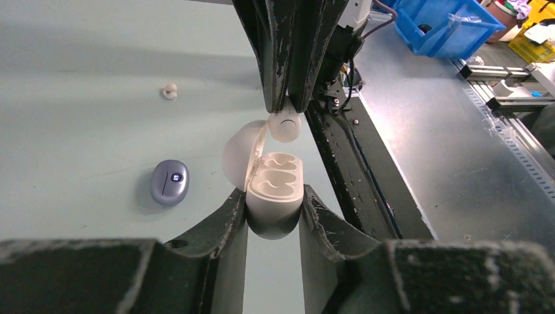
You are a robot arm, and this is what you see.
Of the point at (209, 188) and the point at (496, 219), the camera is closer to the point at (209, 188).
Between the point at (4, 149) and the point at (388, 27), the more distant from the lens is the point at (388, 27).
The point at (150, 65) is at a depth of 500 mm.
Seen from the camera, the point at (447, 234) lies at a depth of 461 mm.
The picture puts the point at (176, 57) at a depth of 528 mm.
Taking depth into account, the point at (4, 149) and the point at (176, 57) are 293 mm apart.
